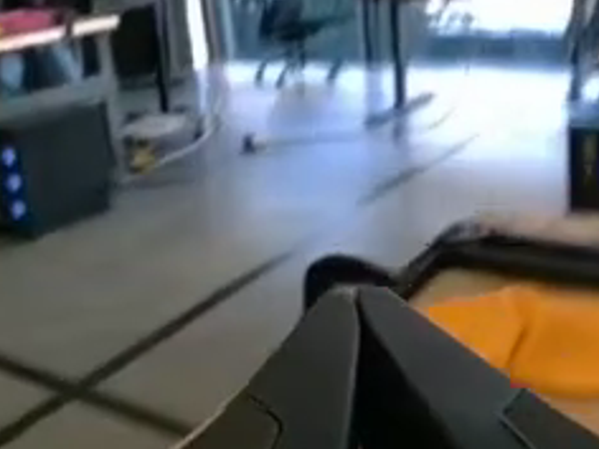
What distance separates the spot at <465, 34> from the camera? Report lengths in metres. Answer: 4.715 metres
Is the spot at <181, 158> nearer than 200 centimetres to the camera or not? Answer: no
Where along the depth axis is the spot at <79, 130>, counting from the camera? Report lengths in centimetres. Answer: 358.3 centimetres
